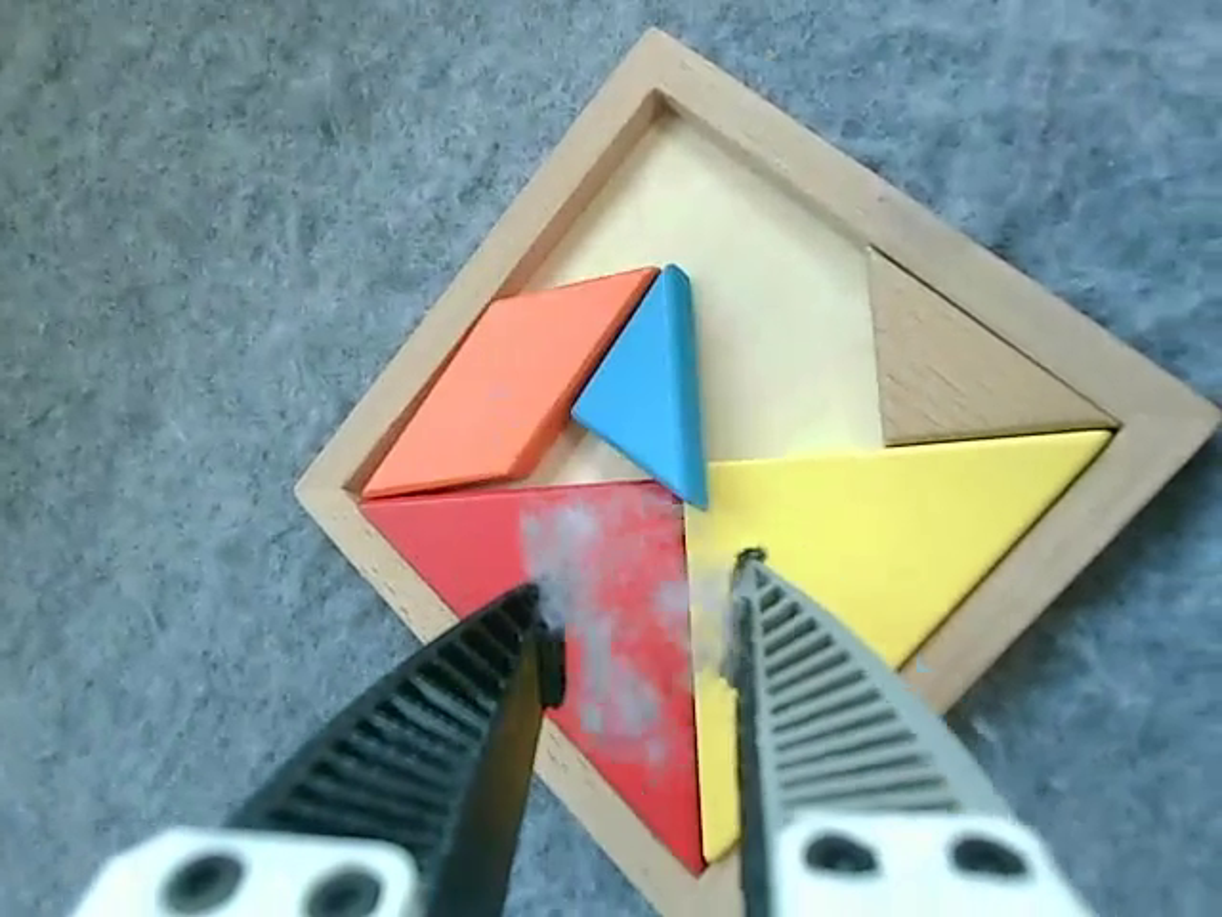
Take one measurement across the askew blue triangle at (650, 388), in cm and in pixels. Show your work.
Physical size: about 2.2 cm
Edge pixels: (582, 393), (700, 386)
Size in pixels = sqrt((700 - 582)^2 + (393 - 386)^2) = 118 px
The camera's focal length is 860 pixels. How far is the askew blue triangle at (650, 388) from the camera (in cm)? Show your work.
Distance from the camera = focal length * physical size / size in pixels = 860 * 2.2 / 118 = 16.0 cm
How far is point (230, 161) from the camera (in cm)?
21.0
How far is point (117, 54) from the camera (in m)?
0.227
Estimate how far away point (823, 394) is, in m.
0.151
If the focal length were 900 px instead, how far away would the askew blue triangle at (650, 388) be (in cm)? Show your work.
Distance from the camera = focal length * physical size / size in pixels = 900 * 2.2 / 118 = 16.8 cm
